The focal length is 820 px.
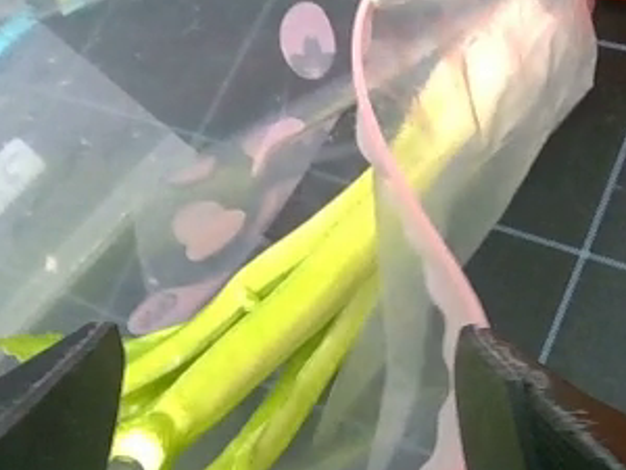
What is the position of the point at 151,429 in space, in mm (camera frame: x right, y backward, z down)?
(-43, -216, 52)

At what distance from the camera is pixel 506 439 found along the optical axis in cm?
11.5

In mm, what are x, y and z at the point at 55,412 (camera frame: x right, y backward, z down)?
(-35, -109, 24)

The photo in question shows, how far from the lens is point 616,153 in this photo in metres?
0.38

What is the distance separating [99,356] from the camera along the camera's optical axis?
0.13 meters

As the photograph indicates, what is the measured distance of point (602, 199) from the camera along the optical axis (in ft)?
1.22

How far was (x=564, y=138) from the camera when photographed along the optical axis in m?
0.39

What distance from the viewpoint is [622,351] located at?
1.127 feet

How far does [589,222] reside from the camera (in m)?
0.37

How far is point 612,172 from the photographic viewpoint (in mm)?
375

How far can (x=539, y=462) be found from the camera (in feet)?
0.33
